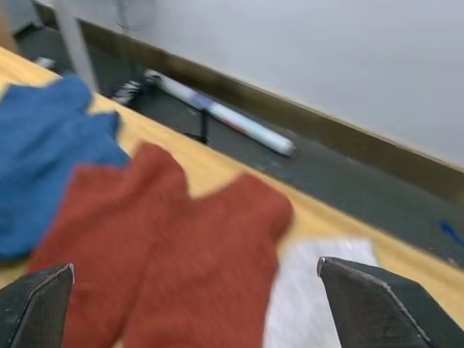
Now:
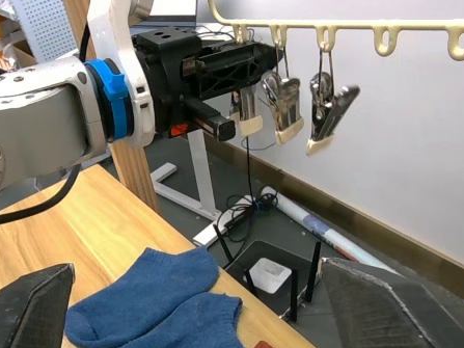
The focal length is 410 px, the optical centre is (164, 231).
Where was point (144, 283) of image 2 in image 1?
[10, 117]
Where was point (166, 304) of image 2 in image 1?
[37, 132]
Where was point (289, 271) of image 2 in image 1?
hidden
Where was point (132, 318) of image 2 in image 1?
out of view
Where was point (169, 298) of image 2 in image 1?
[40, 126]
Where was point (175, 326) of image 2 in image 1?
[50, 149]
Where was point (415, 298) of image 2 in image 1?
on the gripper
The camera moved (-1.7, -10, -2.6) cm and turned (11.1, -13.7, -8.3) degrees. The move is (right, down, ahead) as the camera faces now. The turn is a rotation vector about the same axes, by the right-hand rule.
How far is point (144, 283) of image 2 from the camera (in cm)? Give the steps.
Same point in image 1: (10, 117)
Lens distortion: small
Corrected for the turn = (10, 117) rotated by (-11.1, 13.7, 8.3) degrees = (129, 191)
Disparity in y = 191 - 283 = -92 px
Pixels from centre = 191 - 231 = -40 px
Depth = (focal length × move down - pixels from centre × move ahead) / disparity = (410 × (-10) - (-40) × (-2.6)) / (-92) = (-4100 - 104) / (-92) = -4204 / (-92) = 45.7 cm
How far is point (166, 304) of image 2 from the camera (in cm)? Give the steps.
Same point in image 1: (37, 132)
Lens distortion: small
Corrected for the turn = (37, 132) rotated by (-11.1, 13.7, 8.3) degrees = (150, 206)
Disparity in y = 206 - 304 = -98 px
Pixels from centre = 206 - 231 = -25 px
Depth = (focal length × move down - pixels from centre × move ahead) / disparity = (410 × (-10) - (-25) × (-2.6)) / (-98) = (-4100 - 65) / (-98) = -4165 / (-98) = 42.5 cm
